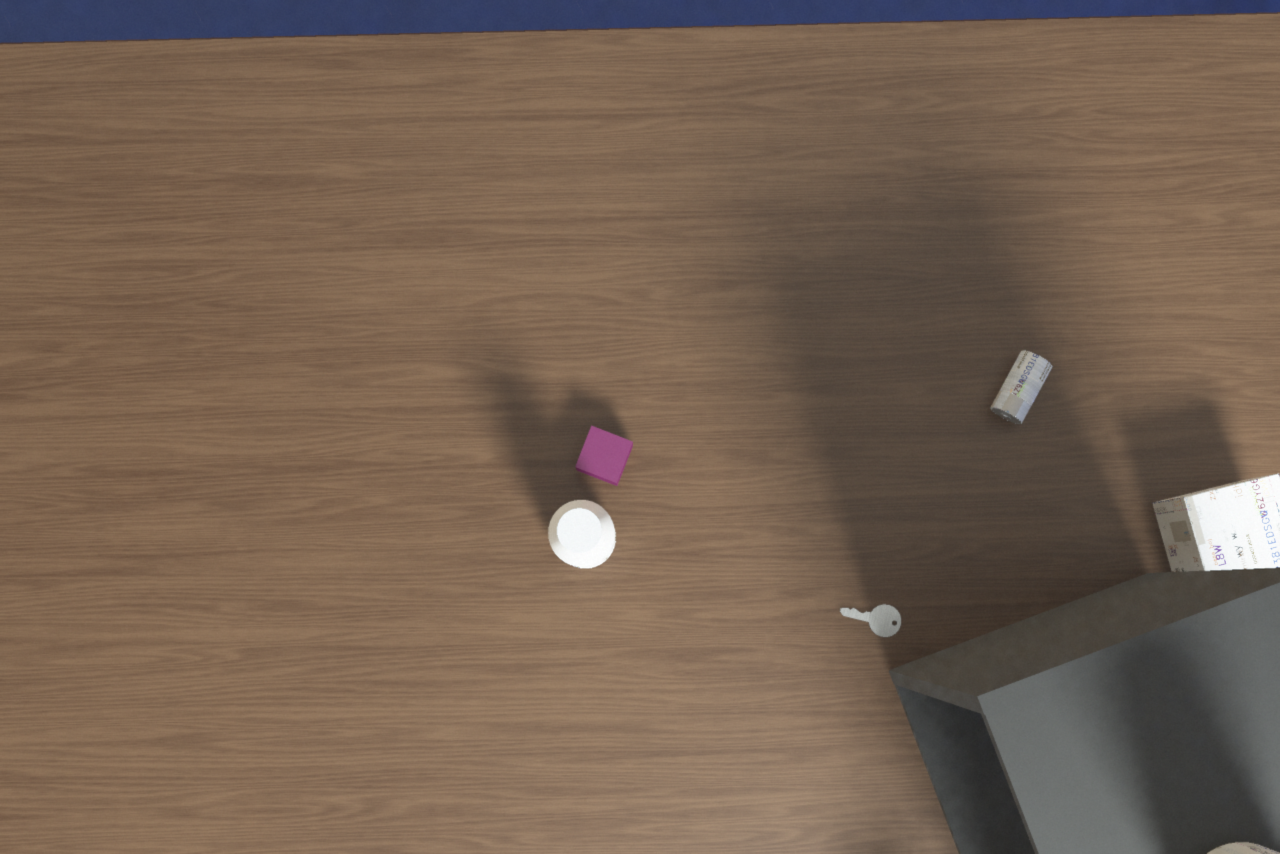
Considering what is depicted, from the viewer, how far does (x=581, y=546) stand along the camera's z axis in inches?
42.06

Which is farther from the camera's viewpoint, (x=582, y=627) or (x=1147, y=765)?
(x=582, y=627)

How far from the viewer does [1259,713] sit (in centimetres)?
87.4

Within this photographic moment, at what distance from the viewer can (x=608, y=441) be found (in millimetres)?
1166

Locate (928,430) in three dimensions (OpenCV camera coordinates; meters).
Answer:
(0.220, 0.003, 1.201)

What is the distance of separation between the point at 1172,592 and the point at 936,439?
239 mm

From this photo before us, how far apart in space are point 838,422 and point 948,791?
0.937 feet

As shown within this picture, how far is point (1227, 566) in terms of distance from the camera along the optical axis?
3.677 feet

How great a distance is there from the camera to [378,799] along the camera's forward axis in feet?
3.840

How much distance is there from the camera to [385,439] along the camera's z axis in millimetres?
1199

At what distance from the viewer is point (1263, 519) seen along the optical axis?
1124mm

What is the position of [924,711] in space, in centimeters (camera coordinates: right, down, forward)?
(21.1, 21.1, 116.8)

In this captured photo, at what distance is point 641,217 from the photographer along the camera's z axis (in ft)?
3.997

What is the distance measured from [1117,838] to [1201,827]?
0.047 meters

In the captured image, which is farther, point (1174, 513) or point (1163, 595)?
point (1174, 513)

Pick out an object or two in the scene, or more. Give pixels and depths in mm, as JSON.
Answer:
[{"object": "bottle", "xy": [582, 534], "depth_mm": 1069}, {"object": "key", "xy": [877, 619], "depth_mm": 1183}]

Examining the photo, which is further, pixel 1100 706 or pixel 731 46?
pixel 731 46

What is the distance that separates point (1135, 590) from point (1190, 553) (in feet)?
0.218
